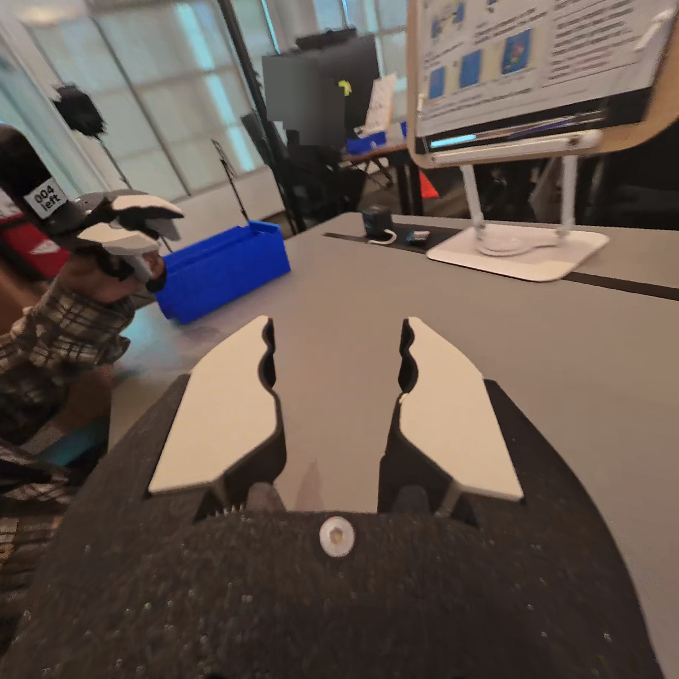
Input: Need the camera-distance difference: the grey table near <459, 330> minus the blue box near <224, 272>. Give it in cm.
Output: -23.3
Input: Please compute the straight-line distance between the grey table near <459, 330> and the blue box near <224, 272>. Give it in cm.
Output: 46.8
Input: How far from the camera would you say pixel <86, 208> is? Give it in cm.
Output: 32.5
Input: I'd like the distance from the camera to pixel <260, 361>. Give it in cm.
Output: 9.6
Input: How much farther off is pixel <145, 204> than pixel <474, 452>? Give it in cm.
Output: 25.0
